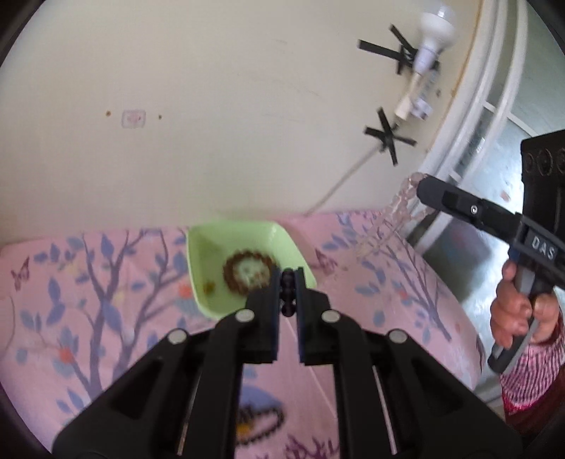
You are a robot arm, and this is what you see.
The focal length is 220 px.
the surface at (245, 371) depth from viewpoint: 226 millimetres
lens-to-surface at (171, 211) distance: 340 millimetres
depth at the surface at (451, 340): 331 millimetres
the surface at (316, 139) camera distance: 373 millimetres
